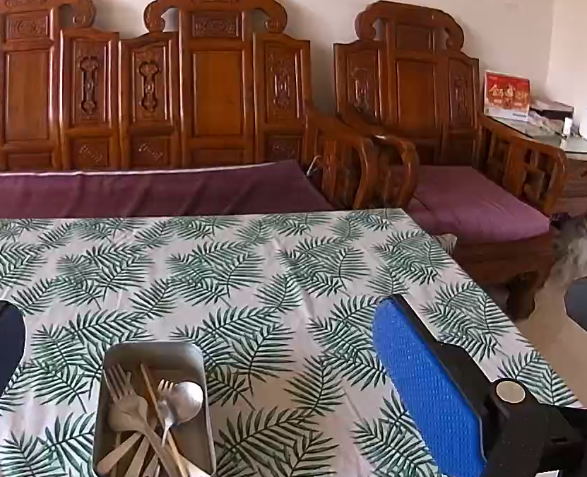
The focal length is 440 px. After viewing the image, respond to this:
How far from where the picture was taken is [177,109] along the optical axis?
143.4 cm

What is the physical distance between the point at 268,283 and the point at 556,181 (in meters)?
1.174

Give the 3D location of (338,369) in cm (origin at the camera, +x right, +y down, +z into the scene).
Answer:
(6.8, 18.2, 58.5)

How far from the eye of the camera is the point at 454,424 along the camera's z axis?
86 millimetres

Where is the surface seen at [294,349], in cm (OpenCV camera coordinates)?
(0.6, 15.9, 61.3)

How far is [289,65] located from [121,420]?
1366 millimetres

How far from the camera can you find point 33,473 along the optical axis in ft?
1.184

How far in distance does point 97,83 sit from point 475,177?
148.1 centimetres

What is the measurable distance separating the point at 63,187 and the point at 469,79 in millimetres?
1659

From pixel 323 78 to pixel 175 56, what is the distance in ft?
1.898

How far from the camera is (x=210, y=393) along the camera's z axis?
52.1 centimetres

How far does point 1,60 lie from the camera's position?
1204mm

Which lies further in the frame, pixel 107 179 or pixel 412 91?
pixel 412 91

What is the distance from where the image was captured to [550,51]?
183.3cm

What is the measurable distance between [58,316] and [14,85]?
1132mm

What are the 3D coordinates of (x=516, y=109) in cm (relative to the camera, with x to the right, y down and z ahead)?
(106.7, -54.1, 177.3)

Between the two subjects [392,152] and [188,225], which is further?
[392,152]

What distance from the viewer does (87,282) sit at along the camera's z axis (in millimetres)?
677

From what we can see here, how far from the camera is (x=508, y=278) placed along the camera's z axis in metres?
1.345

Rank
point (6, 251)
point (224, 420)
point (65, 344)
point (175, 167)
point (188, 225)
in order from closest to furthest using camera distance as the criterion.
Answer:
point (224, 420)
point (65, 344)
point (6, 251)
point (188, 225)
point (175, 167)

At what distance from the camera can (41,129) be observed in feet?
4.328

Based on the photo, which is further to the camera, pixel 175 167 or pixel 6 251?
pixel 175 167

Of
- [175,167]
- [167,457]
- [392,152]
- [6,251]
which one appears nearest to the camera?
[167,457]
